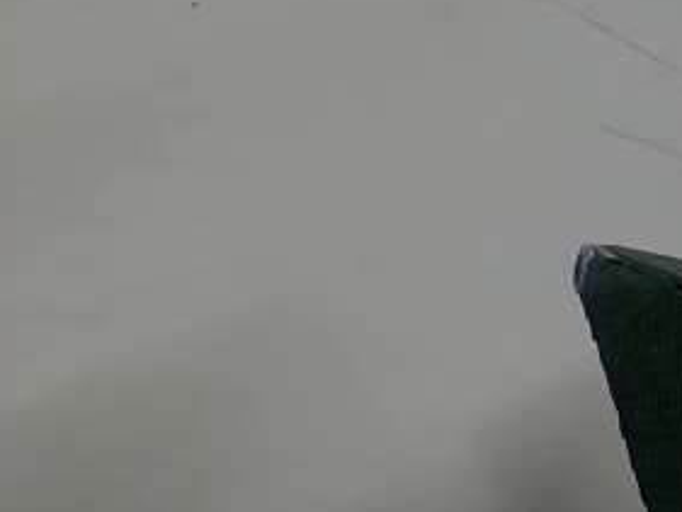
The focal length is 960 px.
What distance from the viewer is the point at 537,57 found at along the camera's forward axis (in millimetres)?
224

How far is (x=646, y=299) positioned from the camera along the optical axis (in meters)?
0.095

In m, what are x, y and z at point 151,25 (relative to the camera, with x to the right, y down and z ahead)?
(-0.041, -0.051, 0.206)

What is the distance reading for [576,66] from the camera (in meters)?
0.225

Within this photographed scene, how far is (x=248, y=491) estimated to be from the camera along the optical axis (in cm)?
13.2

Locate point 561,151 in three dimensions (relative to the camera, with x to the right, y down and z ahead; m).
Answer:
(0.043, -0.021, 0.203)

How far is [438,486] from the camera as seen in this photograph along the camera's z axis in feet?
0.453

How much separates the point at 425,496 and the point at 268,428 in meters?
0.023

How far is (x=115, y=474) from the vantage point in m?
0.127

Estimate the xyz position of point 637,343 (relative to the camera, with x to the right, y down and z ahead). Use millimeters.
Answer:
(27, 8, 98)

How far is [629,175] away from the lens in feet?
0.667

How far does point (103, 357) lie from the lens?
0.139 meters

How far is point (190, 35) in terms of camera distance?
20.6cm

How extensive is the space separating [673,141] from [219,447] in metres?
0.127
